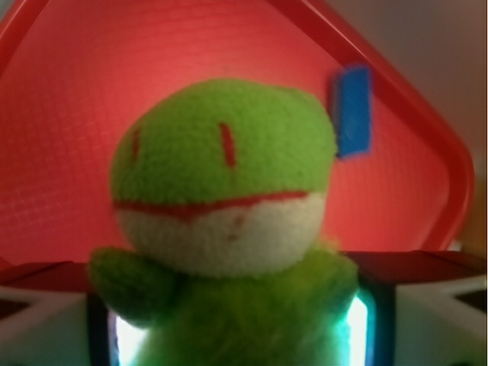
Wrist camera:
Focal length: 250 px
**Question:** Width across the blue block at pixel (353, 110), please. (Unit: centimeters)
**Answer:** About 4 centimeters

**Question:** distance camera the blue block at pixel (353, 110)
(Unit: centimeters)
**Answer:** About 21 centimeters

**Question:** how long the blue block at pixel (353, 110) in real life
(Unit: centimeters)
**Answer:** About 8 centimeters

